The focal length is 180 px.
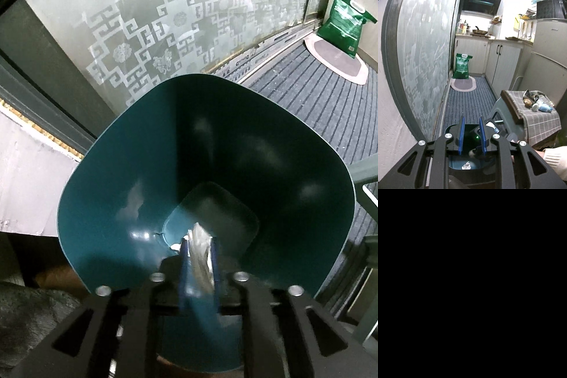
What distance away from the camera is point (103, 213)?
7.81 inches

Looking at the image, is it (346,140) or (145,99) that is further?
(346,140)

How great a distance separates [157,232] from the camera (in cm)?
38.0

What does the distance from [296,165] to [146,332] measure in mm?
193

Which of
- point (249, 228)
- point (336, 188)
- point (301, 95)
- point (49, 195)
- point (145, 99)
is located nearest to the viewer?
point (336, 188)

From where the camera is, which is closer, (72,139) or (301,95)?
(72,139)

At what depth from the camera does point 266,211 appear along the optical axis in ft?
1.02

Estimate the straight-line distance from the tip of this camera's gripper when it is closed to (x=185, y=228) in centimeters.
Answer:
26.5

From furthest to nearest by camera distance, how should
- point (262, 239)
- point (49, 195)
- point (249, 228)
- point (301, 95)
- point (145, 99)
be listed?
point (301, 95), point (249, 228), point (262, 239), point (49, 195), point (145, 99)

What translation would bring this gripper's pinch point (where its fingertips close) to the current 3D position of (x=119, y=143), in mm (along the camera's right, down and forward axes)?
(-81, -89, 44)

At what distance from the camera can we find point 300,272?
5.14 inches

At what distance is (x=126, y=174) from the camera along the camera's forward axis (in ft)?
0.69

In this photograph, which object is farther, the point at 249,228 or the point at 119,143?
the point at 249,228

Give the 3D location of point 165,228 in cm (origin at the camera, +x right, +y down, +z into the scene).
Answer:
(-5.4, 9.0, 39.7)

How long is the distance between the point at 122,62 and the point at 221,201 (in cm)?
33.0

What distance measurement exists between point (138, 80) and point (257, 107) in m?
0.19

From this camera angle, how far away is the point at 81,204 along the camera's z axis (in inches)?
6.35

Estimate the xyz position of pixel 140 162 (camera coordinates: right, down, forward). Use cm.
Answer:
(-6.2, -3.4, 21.9)

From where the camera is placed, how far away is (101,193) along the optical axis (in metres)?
0.19

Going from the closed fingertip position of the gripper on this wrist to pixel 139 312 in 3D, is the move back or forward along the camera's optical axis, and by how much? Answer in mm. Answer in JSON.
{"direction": "back", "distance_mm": 73}

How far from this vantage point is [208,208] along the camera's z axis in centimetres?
39.0

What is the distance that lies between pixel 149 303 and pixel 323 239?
15.2 centimetres

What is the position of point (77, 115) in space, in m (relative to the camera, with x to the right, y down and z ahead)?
(-0.149, -0.098, 0.189)

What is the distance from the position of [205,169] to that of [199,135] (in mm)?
120

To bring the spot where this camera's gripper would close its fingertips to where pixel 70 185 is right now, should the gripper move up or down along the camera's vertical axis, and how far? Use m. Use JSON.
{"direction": "up", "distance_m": 0.046}

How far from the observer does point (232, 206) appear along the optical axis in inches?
15.03

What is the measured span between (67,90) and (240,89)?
7.74 inches
